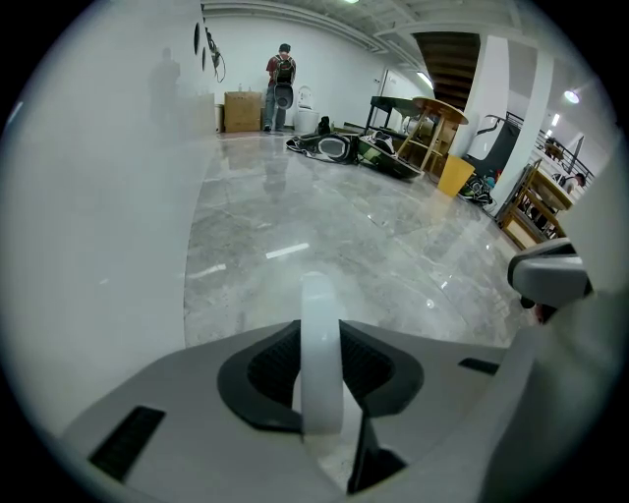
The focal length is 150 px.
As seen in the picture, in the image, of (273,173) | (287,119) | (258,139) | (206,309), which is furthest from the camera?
(287,119)

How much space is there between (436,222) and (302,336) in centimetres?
57.2

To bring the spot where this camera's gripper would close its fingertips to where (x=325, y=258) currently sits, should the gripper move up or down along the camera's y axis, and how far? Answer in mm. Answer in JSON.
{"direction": "up", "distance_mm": 37}

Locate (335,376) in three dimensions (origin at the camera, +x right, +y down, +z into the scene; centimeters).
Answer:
(1.3, 7.9, 7.5)

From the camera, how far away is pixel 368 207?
0.395 metres

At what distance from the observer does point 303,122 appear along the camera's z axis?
213.9 centimetres

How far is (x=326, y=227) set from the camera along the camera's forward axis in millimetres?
298

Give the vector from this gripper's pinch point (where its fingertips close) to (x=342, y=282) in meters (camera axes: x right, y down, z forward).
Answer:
(0.033, -0.004, 0.101)

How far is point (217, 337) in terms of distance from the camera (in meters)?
0.133

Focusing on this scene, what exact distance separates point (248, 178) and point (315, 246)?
0.349 meters

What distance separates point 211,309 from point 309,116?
3.026 meters

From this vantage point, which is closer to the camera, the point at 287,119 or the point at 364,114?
the point at 287,119

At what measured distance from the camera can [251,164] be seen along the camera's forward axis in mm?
533

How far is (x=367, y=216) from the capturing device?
0.357m

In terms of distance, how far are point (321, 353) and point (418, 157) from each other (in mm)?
2339

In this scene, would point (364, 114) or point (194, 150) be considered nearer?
point (194, 150)

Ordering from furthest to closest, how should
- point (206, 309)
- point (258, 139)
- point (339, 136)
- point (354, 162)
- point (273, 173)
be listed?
point (258, 139), point (354, 162), point (339, 136), point (273, 173), point (206, 309)

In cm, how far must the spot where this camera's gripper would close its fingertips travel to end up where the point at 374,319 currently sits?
10.5

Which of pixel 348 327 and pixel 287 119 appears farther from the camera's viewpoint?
pixel 287 119

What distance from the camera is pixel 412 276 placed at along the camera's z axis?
0.239 meters

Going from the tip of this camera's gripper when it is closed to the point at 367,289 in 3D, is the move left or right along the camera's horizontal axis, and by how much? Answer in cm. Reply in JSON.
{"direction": "right", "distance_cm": 7.0}

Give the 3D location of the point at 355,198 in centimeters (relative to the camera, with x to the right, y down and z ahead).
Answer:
(12.2, -14.8, 42.1)

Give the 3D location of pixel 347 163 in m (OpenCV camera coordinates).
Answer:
(0.181, -0.464, 0.736)

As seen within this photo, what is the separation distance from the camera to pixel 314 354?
0.268ft

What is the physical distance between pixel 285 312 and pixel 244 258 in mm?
104

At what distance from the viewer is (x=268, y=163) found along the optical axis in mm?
558

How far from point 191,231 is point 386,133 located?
2.464 metres
